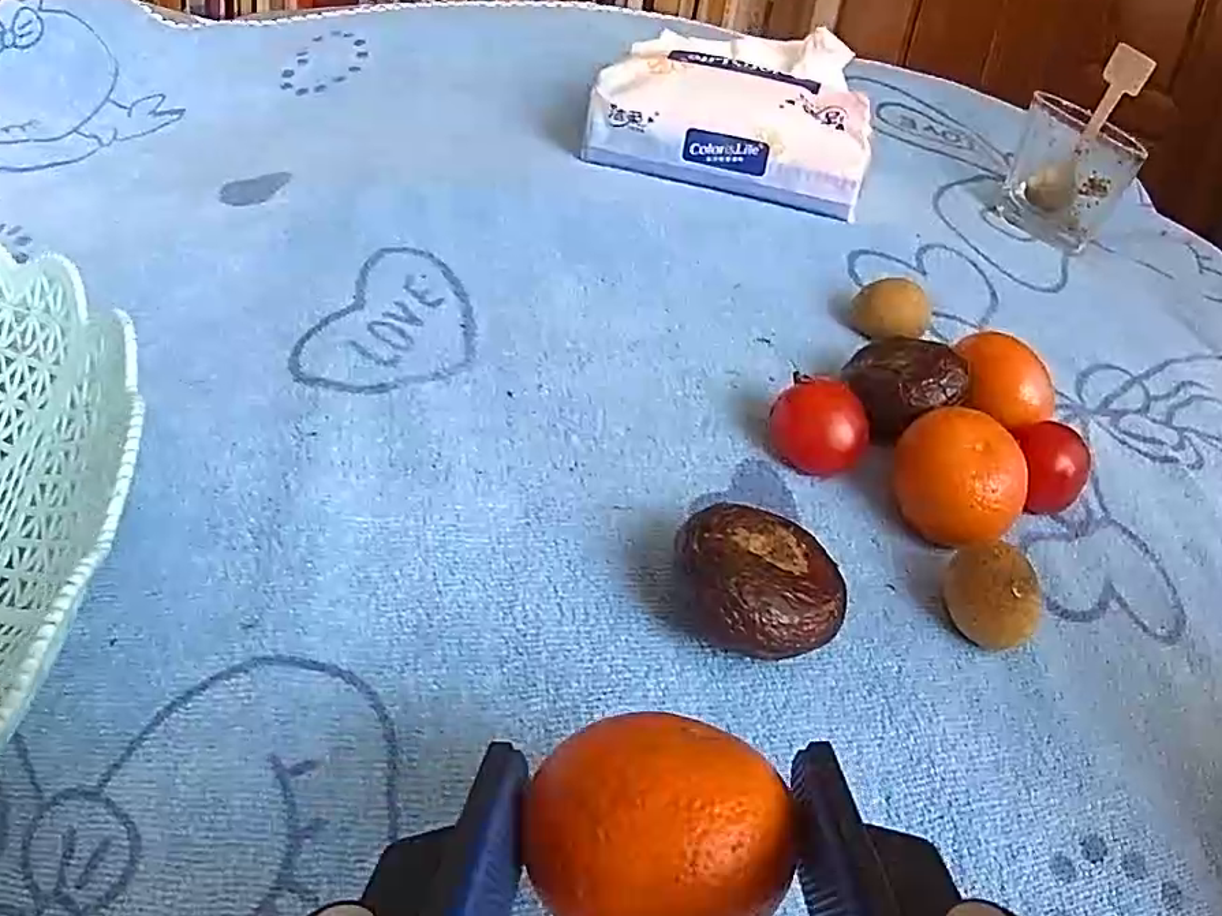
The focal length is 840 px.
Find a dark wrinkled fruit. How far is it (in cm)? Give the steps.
Position in the image: (762, 582)
Edge pixels: (738, 504), (786, 658)
Size in pixels = √((786 - 738)² + (658 - 504)²) = 161 px
True size ≈ 3.7 cm
Distance from the camera = focal length · true size / size in pixels = 840 · 3.7 / 161 = 19.3 cm
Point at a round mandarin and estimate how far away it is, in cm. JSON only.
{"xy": [660, 834], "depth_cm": 10.2}
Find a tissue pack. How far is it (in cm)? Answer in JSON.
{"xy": [728, 135], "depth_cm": 33.5}
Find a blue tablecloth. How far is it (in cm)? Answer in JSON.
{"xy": [418, 511], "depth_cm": 20.3}
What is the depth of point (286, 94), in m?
0.378
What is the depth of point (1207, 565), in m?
0.242
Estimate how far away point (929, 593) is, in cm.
21.4
